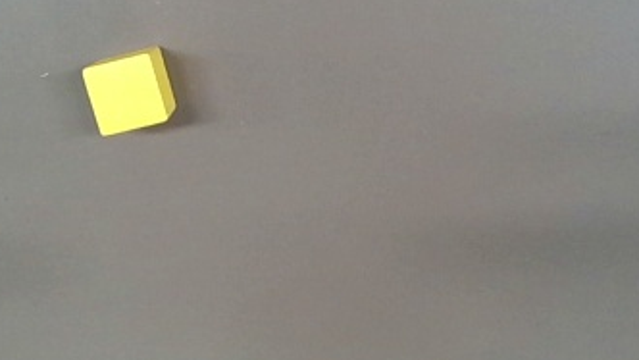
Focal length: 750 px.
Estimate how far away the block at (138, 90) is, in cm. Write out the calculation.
True size: about 6.0 cm
Edges: (91, 104), (172, 81)
Size in the image = sqrt((172 - 91)^2 + (104 - 81)^2) = 84 px
Depth = focal length * true size / size in the image = 750 * 6.0 / 84 = 53.6 cm
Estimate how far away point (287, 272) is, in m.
0.599
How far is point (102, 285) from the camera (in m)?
0.606
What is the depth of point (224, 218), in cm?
58.9
